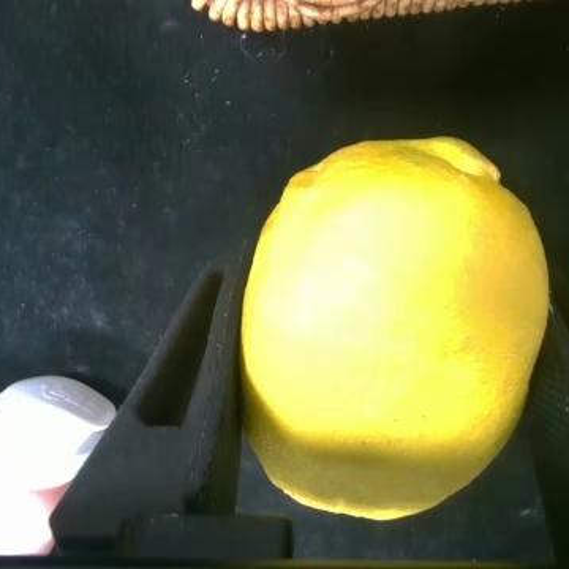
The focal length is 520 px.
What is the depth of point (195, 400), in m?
0.09
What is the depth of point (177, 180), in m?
0.13
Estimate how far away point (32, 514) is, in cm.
13.4
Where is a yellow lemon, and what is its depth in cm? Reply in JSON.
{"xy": [394, 324], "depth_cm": 8.5}
